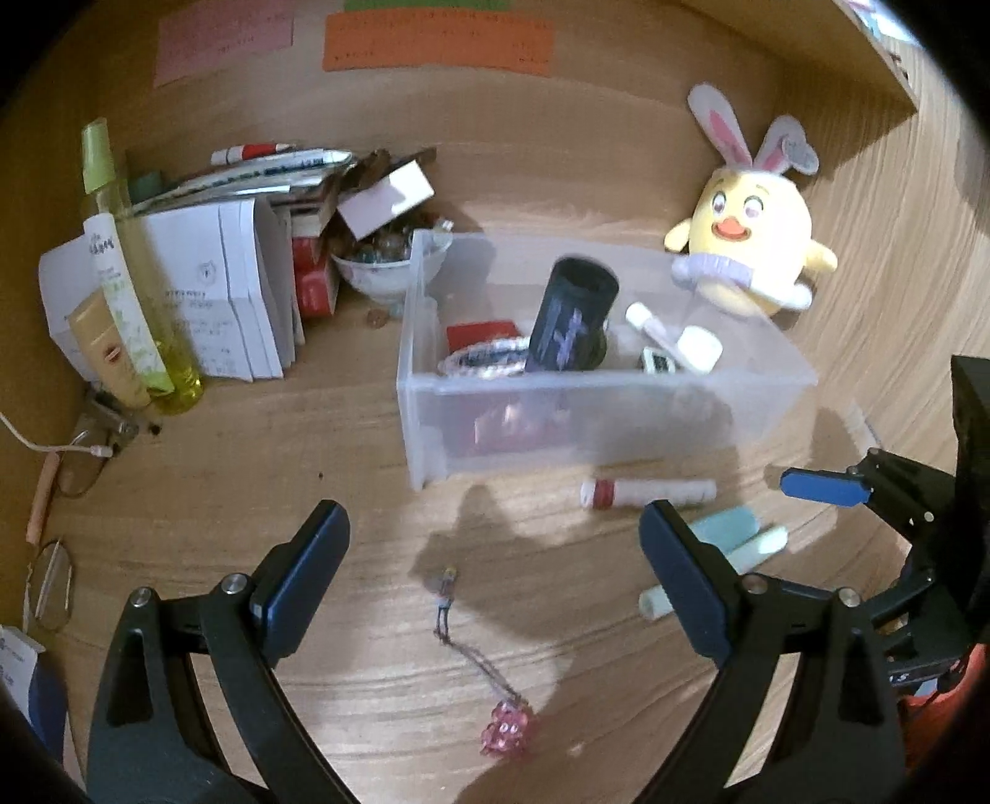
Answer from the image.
1. If sunlight bounced off a mirror at the dark tube @ column 573, row 325 and landed on the yellow bunny plush @ column 749, row 248, which way in the frame would the reflected light travel, left or right?
right
2. Turn the photo upside down with a half-turn. Is the yellow bunny plush @ column 749, row 248 then to the right or left of the dark tube @ column 573, row 325?
left
3. Suppose scene points in front of the lens get negative z values. Which object's z is the maximum of the two, the red cap @ column 604, row 494 or the yellow bunny plush @ column 749, row 248?
the red cap
